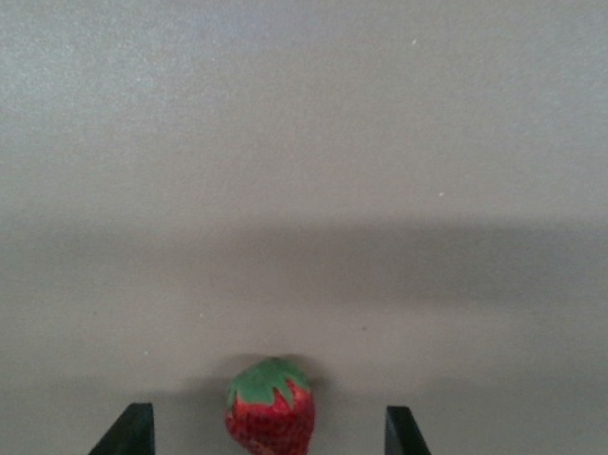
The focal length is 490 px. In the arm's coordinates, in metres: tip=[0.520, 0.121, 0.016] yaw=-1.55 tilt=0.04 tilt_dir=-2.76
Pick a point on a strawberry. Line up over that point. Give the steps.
Strawberry: pixel (270, 402)
Going straight down, the gripper lands at: (273, 424)
Offset right in the picture ≈ -0.001 m
Offset up in the picture ≈ 0.008 m
Picture right, in the arm's axes = (cos(yaw), sin(yaw)) = (cos(-1.55), sin(-1.55)) = (0.021, -1.000)
Picture up, in the arm's axes = (-sin(yaw), cos(yaw)) = (1.000, 0.021)
Move = offset right * picture right + offset up * picture up = -0.001 * (0.021, -1.000) + 0.008 * (1.000, 0.021) = (0.008, 0.001) m
New position = tip + move = (0.520, 0.121) + (0.008, 0.001) = (0.528, 0.122) m
Distance to move = sqrt(0.008^2 + 0.001^2) = 0.008 m
Lined up before the move (within 0.02 m)? 0.008 < 0.02, so yes
